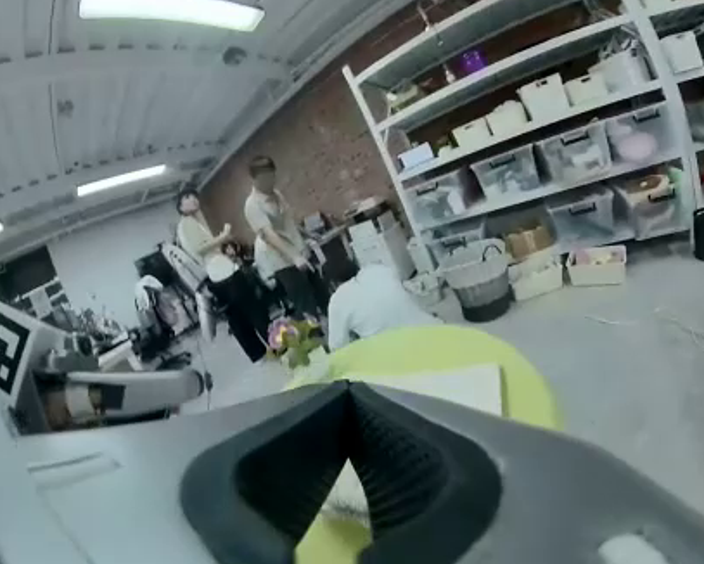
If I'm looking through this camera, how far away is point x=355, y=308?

44.2 inches.

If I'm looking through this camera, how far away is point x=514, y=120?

52.8 inches.

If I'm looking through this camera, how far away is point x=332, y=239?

118.6 inches.

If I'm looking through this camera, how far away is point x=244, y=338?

83.7 inches.

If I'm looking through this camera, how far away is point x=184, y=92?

80.7 inches.

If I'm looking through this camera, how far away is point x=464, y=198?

67.2 inches.

